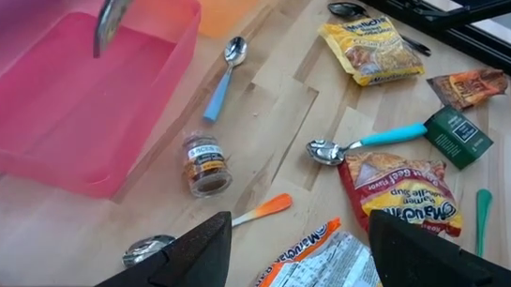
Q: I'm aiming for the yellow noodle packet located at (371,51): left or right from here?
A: From what I can see, right.
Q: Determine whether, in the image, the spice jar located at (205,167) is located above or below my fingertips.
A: In the image, the spice jar located at (205,167) is above the fingertips.
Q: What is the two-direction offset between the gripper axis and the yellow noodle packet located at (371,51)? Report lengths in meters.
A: You'd move 0.134 meters right and 0.068 meters up.
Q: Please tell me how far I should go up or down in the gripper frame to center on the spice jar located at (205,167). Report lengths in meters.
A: Move the gripper 0.040 meters down.
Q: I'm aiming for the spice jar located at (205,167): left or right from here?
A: From what I can see, left.
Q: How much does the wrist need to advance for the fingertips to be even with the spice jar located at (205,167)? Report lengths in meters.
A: Still 0.172 meters.
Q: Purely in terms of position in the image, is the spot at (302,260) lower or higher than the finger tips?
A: The spot at (302,260) is lower in the image.
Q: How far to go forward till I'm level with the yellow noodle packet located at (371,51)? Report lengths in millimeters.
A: Something like 386 millimeters.
